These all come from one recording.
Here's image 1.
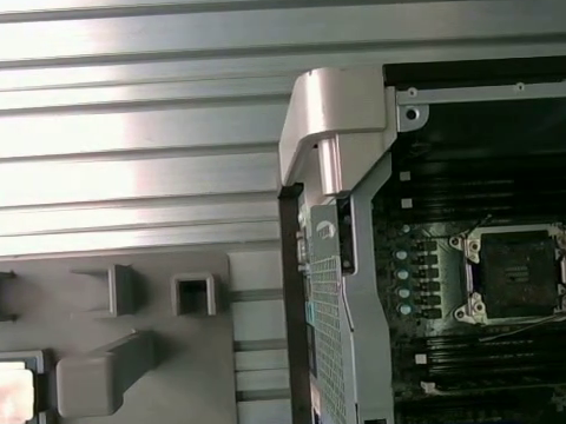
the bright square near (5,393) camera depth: 14 in
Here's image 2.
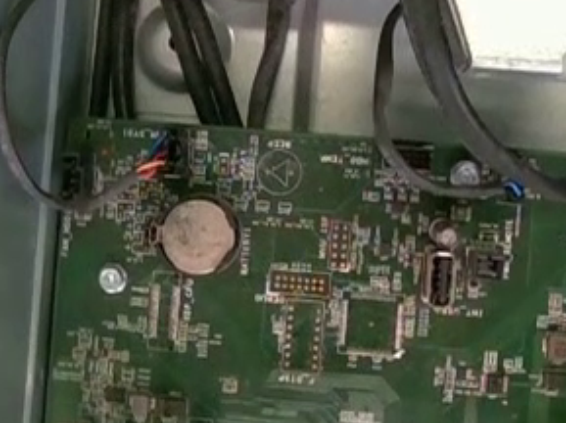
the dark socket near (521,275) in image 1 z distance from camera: 14 in
